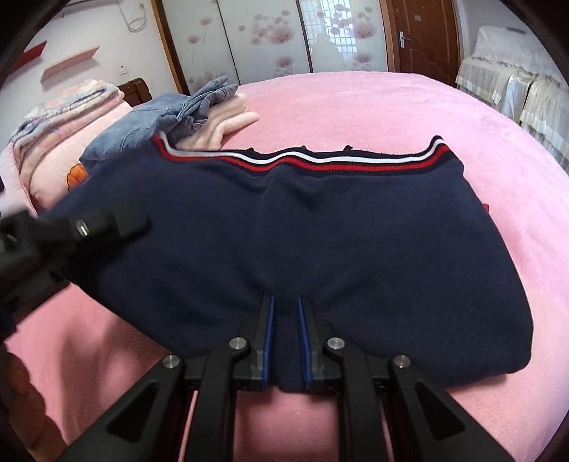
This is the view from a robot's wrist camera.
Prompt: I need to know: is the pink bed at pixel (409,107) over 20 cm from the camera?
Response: Yes

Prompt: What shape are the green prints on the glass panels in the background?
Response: The prints on the glass panels are reddish-pink, not green, and they look like flowers.

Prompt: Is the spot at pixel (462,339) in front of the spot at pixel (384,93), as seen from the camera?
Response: Yes

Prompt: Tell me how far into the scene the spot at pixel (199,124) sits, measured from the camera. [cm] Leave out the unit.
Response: 27.5

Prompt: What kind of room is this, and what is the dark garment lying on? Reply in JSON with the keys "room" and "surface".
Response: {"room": "bedroom", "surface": "bed with a pink cover"}

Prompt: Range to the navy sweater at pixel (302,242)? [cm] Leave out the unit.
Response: 13.2

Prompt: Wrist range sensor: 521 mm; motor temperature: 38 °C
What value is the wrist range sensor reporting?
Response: The wrist range sensor is reporting 521 mm.

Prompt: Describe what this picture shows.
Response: A dark navy garment with red and white striped trim lies on a pink-covered bed, with black gripper fingers in front of it and folded clothes, patterned glass panels and a wooden door behind.

